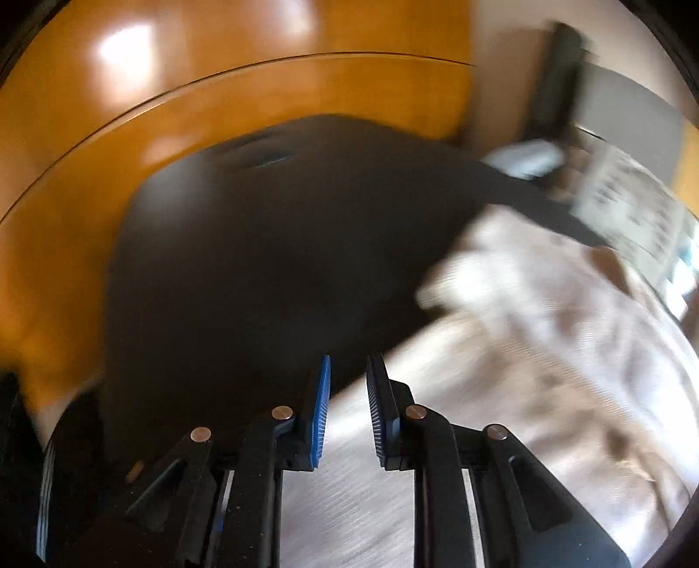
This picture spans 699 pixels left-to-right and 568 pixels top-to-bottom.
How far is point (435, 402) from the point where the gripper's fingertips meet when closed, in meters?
0.049

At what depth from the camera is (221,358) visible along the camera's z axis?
0.167m

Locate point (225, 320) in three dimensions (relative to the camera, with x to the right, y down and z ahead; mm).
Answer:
(-90, 21, 187)

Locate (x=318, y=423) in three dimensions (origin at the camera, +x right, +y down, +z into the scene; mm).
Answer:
(-9, 42, 80)

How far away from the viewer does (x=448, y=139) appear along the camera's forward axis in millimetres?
1026

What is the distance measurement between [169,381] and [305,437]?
0.141m

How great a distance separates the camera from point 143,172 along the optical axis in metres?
0.464

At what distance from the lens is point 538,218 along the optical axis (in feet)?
0.795

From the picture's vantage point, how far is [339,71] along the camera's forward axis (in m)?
0.579

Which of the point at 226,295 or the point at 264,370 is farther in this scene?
the point at 226,295

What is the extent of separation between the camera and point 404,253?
21.6 centimetres

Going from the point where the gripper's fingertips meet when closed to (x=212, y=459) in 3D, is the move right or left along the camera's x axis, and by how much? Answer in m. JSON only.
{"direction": "left", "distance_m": 0.040}

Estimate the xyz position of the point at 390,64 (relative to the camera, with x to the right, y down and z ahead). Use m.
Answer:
(0.149, -0.748, 0.631)

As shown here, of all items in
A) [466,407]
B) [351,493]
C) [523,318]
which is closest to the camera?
[351,493]

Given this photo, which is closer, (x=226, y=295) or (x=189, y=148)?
(x=226, y=295)

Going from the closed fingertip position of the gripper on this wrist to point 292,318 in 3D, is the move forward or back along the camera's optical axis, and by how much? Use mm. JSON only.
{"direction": "forward", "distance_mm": 54}

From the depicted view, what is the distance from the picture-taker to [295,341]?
0.171m

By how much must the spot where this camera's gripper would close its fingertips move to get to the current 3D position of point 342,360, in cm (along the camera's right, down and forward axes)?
(-0.3, 0.4, 3.0)

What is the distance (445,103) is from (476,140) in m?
0.254

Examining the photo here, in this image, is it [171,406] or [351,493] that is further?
[171,406]

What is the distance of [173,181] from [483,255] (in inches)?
19.95

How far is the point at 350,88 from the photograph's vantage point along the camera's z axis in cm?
64.1

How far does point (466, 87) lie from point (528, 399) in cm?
129.4

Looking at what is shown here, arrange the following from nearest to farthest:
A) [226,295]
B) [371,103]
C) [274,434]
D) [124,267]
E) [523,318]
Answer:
[274,434]
[523,318]
[226,295]
[124,267]
[371,103]

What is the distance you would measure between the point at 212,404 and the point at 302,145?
1.391ft

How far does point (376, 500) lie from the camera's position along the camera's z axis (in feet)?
0.307

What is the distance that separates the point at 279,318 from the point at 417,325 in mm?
94
